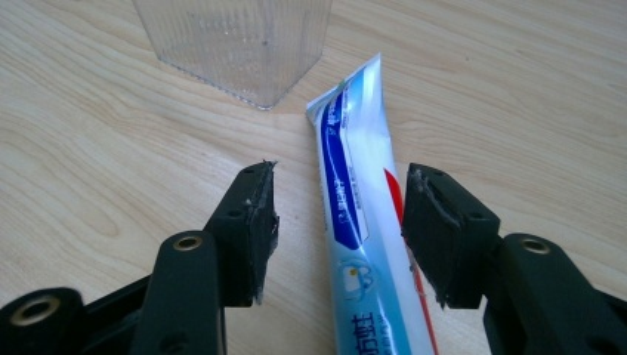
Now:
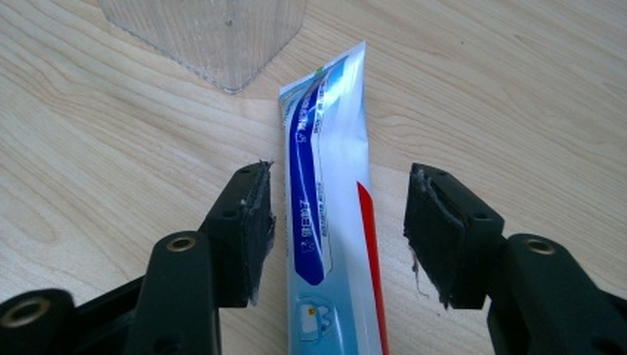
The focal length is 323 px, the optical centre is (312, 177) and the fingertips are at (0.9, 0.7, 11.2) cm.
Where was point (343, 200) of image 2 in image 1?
[373, 182]
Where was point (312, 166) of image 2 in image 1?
[343, 154]
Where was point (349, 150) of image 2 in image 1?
[374, 143]
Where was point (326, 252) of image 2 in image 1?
[361, 222]
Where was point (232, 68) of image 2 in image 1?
[265, 89]
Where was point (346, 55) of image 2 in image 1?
[364, 66]
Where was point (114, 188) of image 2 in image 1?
[167, 190]
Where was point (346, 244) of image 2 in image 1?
[379, 217]
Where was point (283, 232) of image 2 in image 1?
[321, 210]
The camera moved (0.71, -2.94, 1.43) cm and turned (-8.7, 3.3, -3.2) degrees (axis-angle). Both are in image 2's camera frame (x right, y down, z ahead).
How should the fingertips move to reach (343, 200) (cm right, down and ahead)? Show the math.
Same point in image 1: (373, 182)
Lens distortion: small
Corrected for the turn = (373, 182) rotated by (8.7, -3.3, 3.2) degrees = (355, 136)
Shift in y = 136 − 200 = -64 px
Pixels from centre = 136 − 177 = -41 px
Depth = (focal length × move down − pixels from centre × move ahead) ÷ shift = (323 × (-2.94) − (-41) × 1.43) ÷ (-64) = (-949.62 − (-58.63)) ÷ (-64) = -890.99 ÷ (-64) = 13.9 cm
Right of the camera = (x − centre x) × depth ÷ focal length = (343 − 312) × 13.9 ÷ 323 = 1.3 cm
Down from the camera = (y − centre y) × depth ÷ focal length = (200 − 177) × 13.9 ÷ 323 = 1.0 cm
Offset = (right, down, depth) − fingertips = (1.3, 1.0, 13.9) − (0.9, 0.7, 11.2) = (0.4, 0.3, 2.7) cm
Between the fingers? no
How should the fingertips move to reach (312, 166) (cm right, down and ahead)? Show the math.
Same point in image 1: (343, 154)
Lens distortion: small
Corrected for the turn = (343, 154) rotated by (8.7, -3.3, 3.2) degrees = (327, 105)
Shift in y = 105 − 166 = -61 px
Pixels from centre = 105 − 177 = -72 px
Depth = (focal length × move down − pixels from centre × move ahead) ÷ shift = (323 × (-2.94) − (-72) × 1.43) ÷ (-61) = (-949.62 − (-102.96)) ÷ (-61) = -846.66 ÷ (-61) = 13.9 cm
Right of the camera = (x − centre x) × depth ÷ focal length = (312 − 312) × 13.9 ÷ 323 = 0.0 cm
Down from the camera = (y − centre y) × depth ÷ focal length = (166 − 177) × 13.9 ÷ 323 = -0.5 cm
Offset = (right, down, depth) − fingertips = (0.0, -0.5, 13.9) − (0.9, 0.7, 11.2) = (-0.9, -1.2, 2.7) cm
Between the fingers? no
